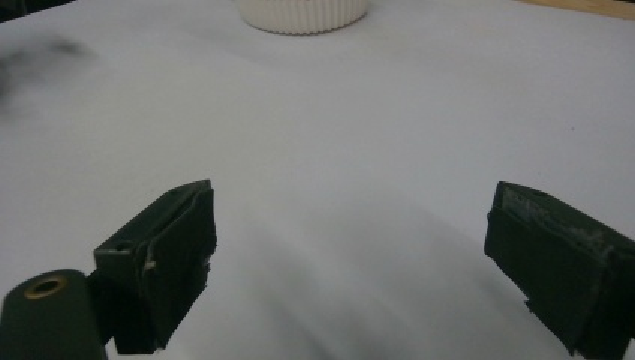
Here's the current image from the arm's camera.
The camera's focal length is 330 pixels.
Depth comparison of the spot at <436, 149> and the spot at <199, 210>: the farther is the spot at <436, 149>.
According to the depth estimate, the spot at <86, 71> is 313 millimeters from the camera.
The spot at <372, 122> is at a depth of 219 millimeters.
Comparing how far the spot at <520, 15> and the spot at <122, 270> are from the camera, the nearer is the spot at <122, 270>.
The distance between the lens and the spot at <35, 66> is 331 millimeters.
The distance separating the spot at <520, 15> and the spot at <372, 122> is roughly 209 millimeters.
